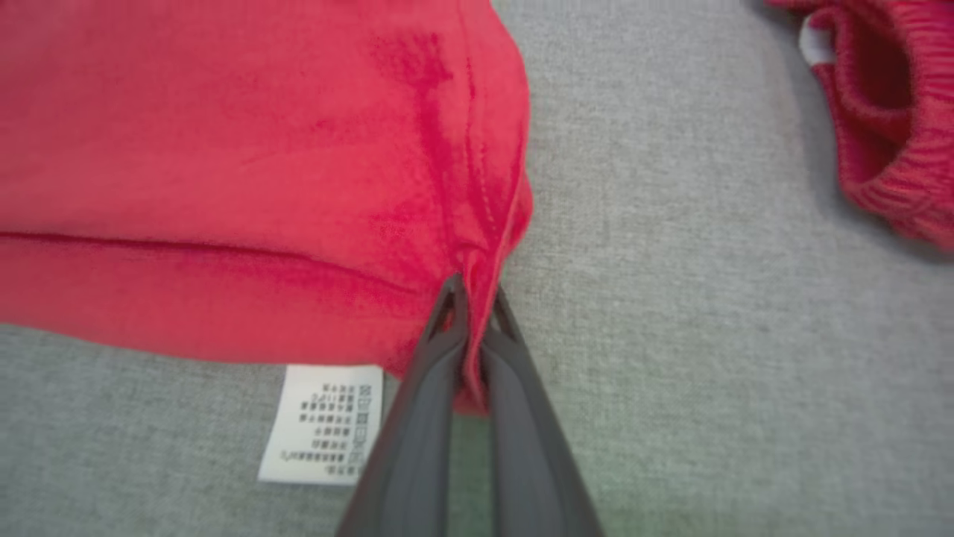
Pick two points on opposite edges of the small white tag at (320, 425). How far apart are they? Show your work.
Actual size ≈ 2.7 cm
Edge pixels: (317, 484), (325, 366)
Size in pixels = sqrt((325 - 317)^2 + (484 - 366)^2) = 118 px
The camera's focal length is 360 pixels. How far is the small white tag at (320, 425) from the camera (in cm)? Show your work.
Distance from the camera = focal length * actual size / size in pixels = 360 * 2.7 / 118 = 8.2 cm
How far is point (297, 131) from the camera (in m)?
0.110
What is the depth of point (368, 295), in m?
0.097
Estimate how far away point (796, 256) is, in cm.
10.4
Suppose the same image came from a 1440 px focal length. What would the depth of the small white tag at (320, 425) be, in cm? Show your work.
Distance from the camera = focal length * actual size / size in pixels = 1440 * 2.7 / 118 = 32.9 cm
